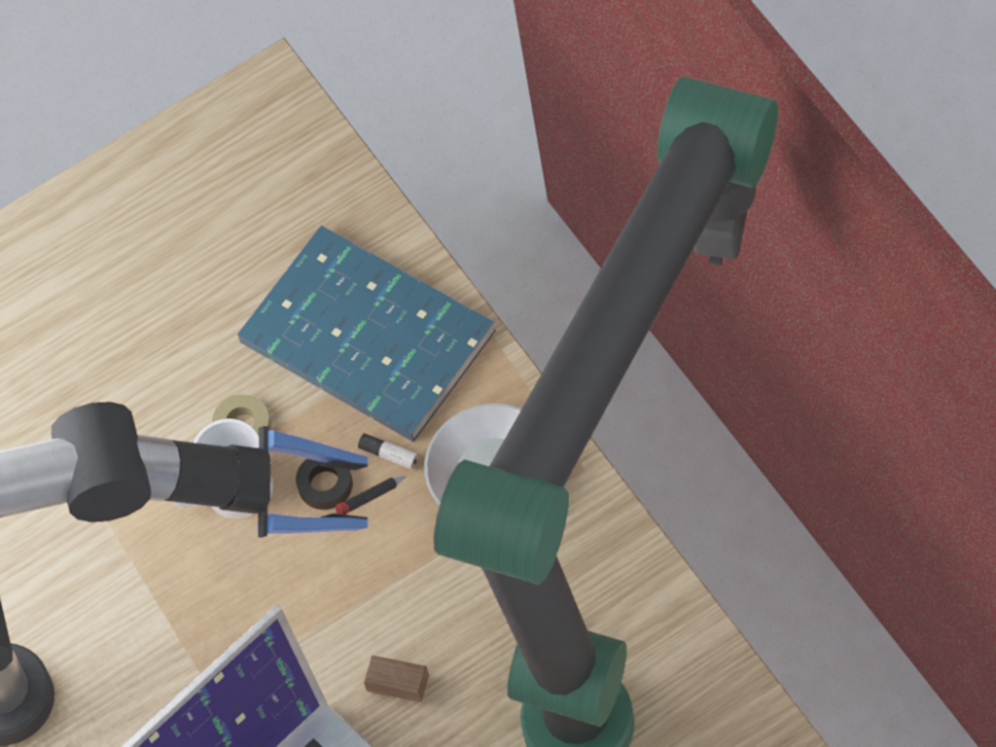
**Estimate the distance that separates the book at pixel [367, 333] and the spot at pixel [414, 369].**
0.07 m

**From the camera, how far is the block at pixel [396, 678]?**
4.19 m

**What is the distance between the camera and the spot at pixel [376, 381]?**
4.36 m

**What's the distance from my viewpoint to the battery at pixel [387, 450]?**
4.32 m

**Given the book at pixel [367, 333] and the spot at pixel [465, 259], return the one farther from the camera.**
the spot at pixel [465, 259]

